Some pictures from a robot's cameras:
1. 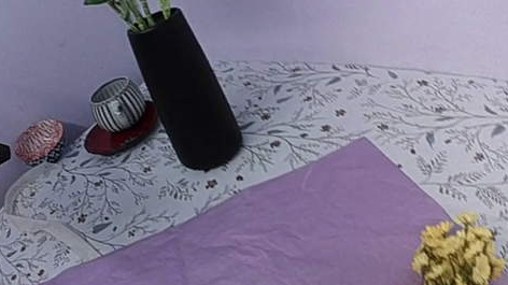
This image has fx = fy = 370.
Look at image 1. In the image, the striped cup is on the left.
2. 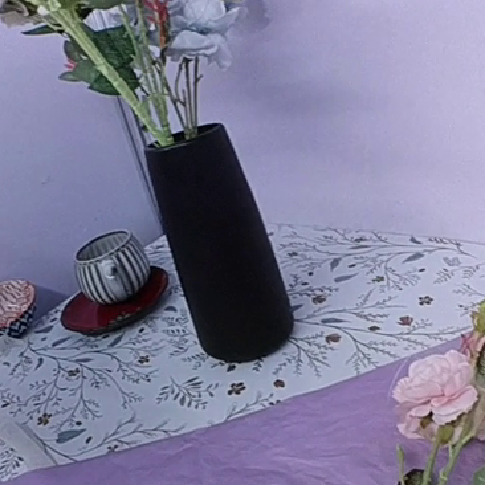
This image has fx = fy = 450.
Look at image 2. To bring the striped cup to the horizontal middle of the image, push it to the right.
